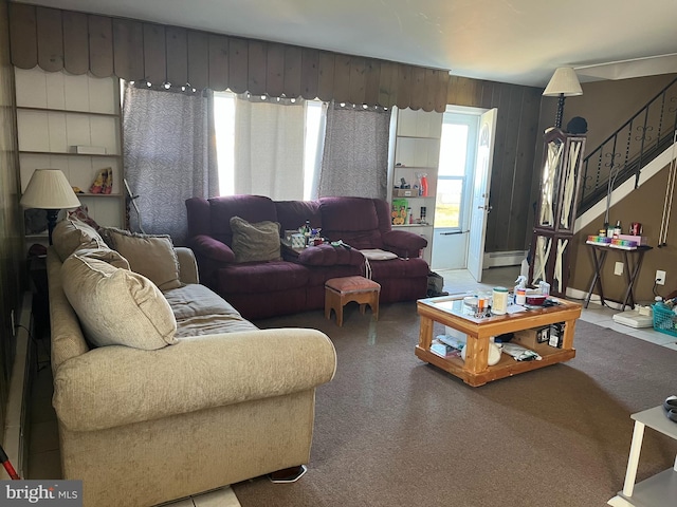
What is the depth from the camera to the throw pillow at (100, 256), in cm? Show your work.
Edges: (75, 252), (130, 269)
Actual span across the view ≈ 25.2 cm
Span in pixels = sqrt((130 - 75)^2 + (269 - 252)^2) = 58 px
Focal length ≈ 510 px
Distance from the camera = focal length * actual span / span in pixels = 510 * 25.2 / 58 = 221.6 cm
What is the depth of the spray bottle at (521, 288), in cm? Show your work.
Edges: (521, 275), (519, 305)
Actual span across the view ≈ 20.3 cm
Span in pixels = sqrt((521 - 519)^2 + (305 - 275)^2) = 30 px
Distance from the camera = focal length * actual span / span in pixels = 510 * 20.3 / 30 = 345.1 cm
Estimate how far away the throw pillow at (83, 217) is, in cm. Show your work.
Edges: (68, 212), (100, 228)
Actual span across the view ≈ 25.2 cm
Span in pixels = sqrt((100 - 68)^2 + (228 - 212)^2) = 36 px
Distance from the camera = focal length * actual span / span in pixels = 510 * 25.2 / 36 = 357.0 cm
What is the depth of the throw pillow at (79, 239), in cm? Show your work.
Edges: (52, 246), (97, 231)
Actual span across the view ≈ 23.2 cm
Span in pixels = sqrt((97 - 52)^2 + (246 - 231)^2) = 47 px
Distance from the camera = focal length * actual span / span in pixels = 510 * 23.2 / 47 = 251.7 cm
